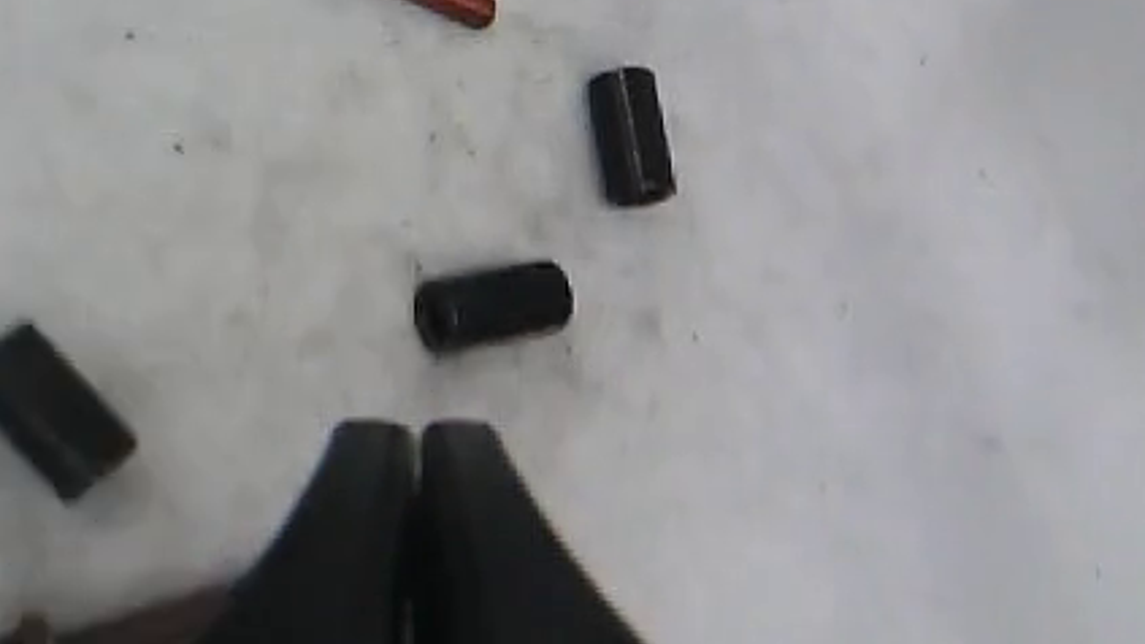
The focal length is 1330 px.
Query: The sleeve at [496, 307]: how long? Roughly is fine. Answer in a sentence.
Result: The overall length of the sleeve at [496, 307] works out to 4cm.
